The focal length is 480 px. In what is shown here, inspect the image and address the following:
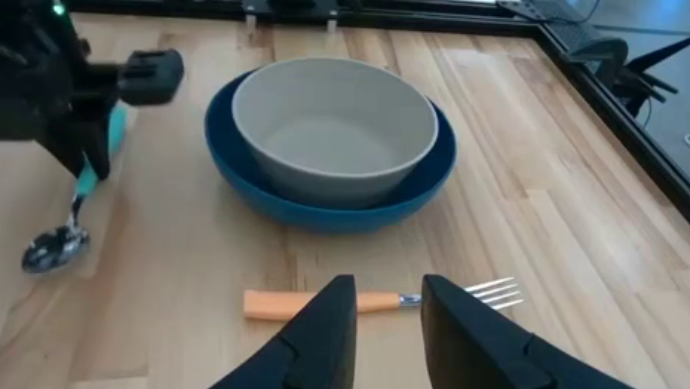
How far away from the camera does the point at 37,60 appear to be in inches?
11.51

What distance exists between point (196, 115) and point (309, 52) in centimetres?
19.1

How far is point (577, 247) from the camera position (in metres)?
0.418

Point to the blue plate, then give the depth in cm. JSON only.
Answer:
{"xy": [324, 218], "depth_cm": 35.2}

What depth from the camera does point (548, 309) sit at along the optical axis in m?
0.364

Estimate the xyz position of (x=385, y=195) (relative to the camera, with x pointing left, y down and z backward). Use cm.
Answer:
(-3.2, 0.1, -38.6)

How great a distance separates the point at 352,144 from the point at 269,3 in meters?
0.285

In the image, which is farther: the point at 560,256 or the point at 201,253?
the point at 560,256

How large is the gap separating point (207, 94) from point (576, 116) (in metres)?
0.432

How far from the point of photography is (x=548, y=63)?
676 mm

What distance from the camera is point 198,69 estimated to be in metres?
0.552

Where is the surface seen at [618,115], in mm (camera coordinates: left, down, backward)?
(-324, -94, -565)

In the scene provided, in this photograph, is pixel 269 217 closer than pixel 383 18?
Yes

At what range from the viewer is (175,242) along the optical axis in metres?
0.368

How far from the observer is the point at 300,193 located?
14.42 inches

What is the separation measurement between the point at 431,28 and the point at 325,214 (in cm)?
45.9

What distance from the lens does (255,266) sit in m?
0.361
